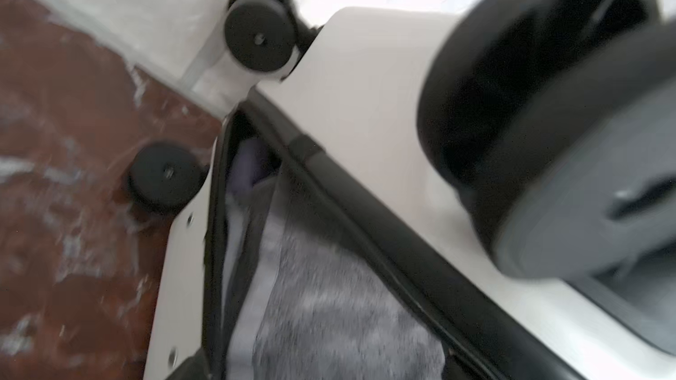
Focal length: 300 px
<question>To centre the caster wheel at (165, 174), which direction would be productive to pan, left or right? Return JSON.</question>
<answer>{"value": "left"}</answer>
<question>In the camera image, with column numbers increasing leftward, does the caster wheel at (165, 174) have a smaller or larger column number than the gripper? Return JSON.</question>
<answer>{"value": "larger"}</answer>
